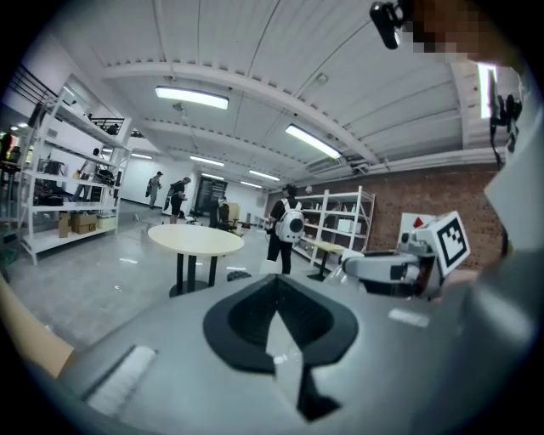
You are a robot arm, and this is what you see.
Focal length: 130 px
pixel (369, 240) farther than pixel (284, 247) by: 2 feet.
